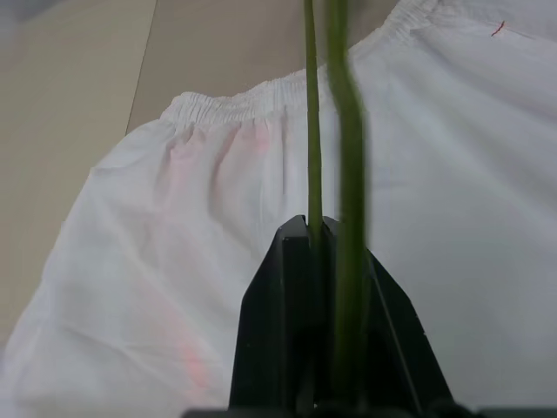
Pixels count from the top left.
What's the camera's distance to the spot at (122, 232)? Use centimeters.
It's about 24.0 centimeters away.
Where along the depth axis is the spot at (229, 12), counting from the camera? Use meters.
It's 0.363 meters away.
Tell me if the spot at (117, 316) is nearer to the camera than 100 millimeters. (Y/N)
N
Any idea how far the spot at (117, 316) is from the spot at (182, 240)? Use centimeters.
6.0 centimeters or so.
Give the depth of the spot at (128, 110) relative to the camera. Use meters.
It's 0.360 meters away.
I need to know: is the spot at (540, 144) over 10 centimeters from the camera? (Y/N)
Y
